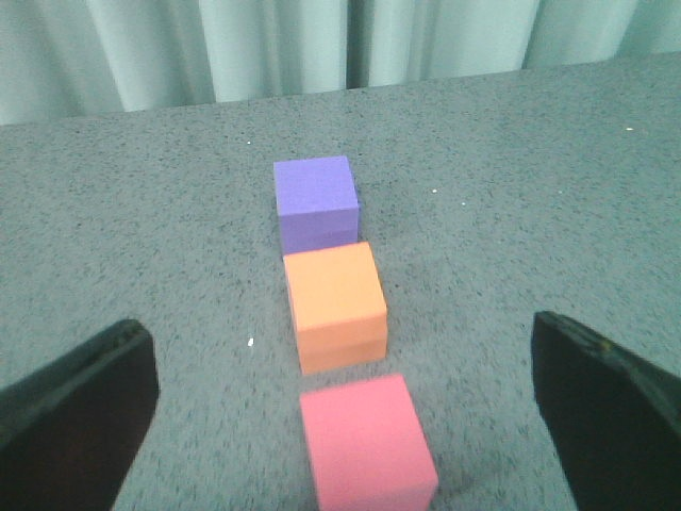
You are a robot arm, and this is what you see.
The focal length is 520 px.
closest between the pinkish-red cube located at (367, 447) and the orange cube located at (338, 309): The pinkish-red cube.
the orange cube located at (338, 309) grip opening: 0.06 m.
